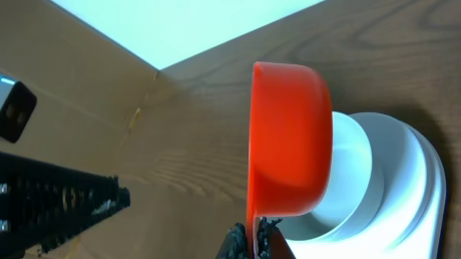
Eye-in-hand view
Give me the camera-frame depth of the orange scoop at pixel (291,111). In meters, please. 0.094m.
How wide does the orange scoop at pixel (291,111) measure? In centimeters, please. 2.4cm.
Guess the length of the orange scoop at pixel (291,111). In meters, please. 0.047m.
